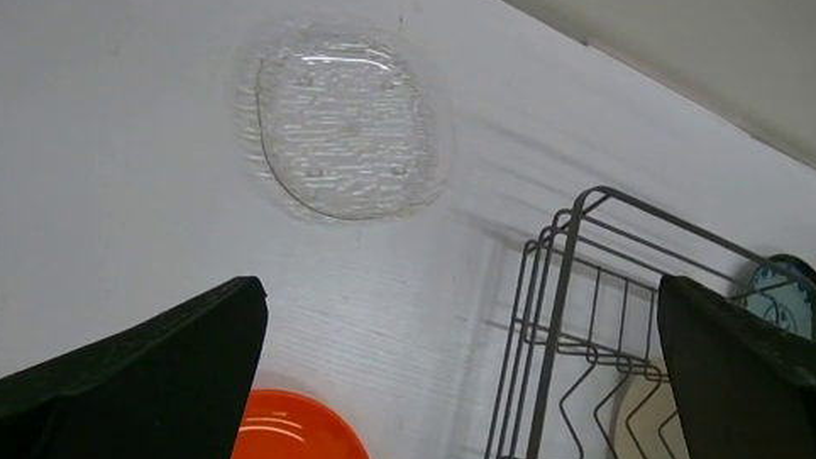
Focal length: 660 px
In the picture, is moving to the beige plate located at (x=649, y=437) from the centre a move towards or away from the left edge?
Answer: Away from.
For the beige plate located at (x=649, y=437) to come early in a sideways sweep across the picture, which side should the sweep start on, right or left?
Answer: Right.
